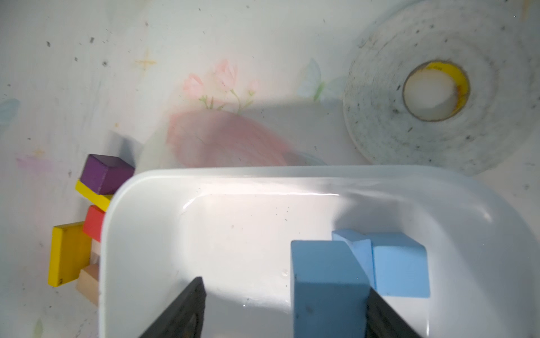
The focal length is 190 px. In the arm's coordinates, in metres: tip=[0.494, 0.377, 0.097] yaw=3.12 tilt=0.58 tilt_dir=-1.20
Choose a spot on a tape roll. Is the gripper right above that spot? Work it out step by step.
Tape roll: at (465, 34)
Going straight down, the gripper lands at: (294, 244)
Offset right in the picture ≈ 0.126 m
Offset up in the picture ≈ 0.150 m
Picture right, in the arm's axes = (cos(yaw), sin(yaw)) = (cos(3.12), sin(3.12)) = (-1.000, 0.022)
Picture up, in the arm's axes = (-sin(yaw), cos(yaw)) = (-0.022, -1.000)
Move = offset right * picture right + offset up * picture up = 0.126 * (-1.000, 0.022) + 0.150 * (-0.022, -1.000) = (-0.129, -0.147) m
Target = tip + move = (0.494, 0.377) + (-0.129, -0.147) = (0.365, 0.230) m
Length of the move = sqrt((-0.129)^2 + (-0.147)^2) = 0.196 m
Lined up (within 0.02 m)? 0.196 >= 0.02, so no
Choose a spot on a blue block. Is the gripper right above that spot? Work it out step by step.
Blue block: at (329, 278)
Going straight down, the gripper lands at: (294, 244)
Offset right in the picture ≈ 0.026 m
Offset up in the picture ≈ 0.013 m (measured in the arm's xy plane; from this camera angle, the point appears below the landing spot)
Picture right, in the arm's axes = (cos(yaw), sin(yaw)) = (cos(3.12), sin(3.12)) = (-1.000, 0.022)
Picture up, in the arm's axes = (-sin(yaw), cos(yaw)) = (-0.022, -1.000)
Move = offset right * picture right + offset up * picture up = 0.026 * (-1.000, 0.022) + 0.013 * (-0.022, -1.000) = (-0.026, -0.012) m
Target = tip + move = (0.494, 0.377) + (-0.026, -0.012) = (0.468, 0.365) m
Length of the move = sqrt((-0.026)^2 + (-0.012)^2) = 0.029 m
Lined up (within 0.02 m)? 0.029 >= 0.02, so no
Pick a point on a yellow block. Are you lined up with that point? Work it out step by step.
Yellow block: at (72, 242)
Going straight down, the gripper lands at: (294, 244)
Offset right in the picture ≈ -0.239 m
Offset up in the picture ≈ -0.011 m
Picture right, in the arm's axes = (cos(yaw), sin(yaw)) = (cos(3.12), sin(3.12)) = (-1.000, 0.022)
Picture up, in the arm's axes = (-sin(yaw), cos(yaw)) = (-0.022, -1.000)
Move = offset right * picture right + offset up * picture up = -0.239 * (-1.000, 0.022) + (-0.011) * (-0.022, -1.000) = (0.239, 0.006) m
Target = tip + move = (0.494, 0.377) + (0.239, 0.006) = (0.733, 0.383) m
Length of the move = sqrt(0.239^2 + 0.006^2) = 0.239 m
Lined up (within 0.02 m)? 0.239 >= 0.02, so no
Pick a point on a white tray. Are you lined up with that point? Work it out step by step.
White tray: at (214, 224)
Going straight down, the gripper lands at: (294, 244)
Offset right in the picture ≈ -0.075 m
Offset up in the picture ≈ 0.012 m
Picture right, in the arm's axes = (cos(yaw), sin(yaw)) = (cos(3.12), sin(3.12)) = (-1.000, 0.022)
Picture up, in the arm's axes = (-sin(yaw), cos(yaw)) = (-0.022, -1.000)
Move = offset right * picture right + offset up * picture up = -0.075 * (-1.000, 0.022) + 0.012 * (-0.022, -1.000) = (0.075, -0.014) m
Target = tip + move = (0.494, 0.377) + (0.075, -0.014) = (0.569, 0.363) m
Length of the move = sqrt(0.075^2 + (-0.014)^2) = 0.076 m
Lined up (within 0.02 m)? 0.076 >= 0.02, so no
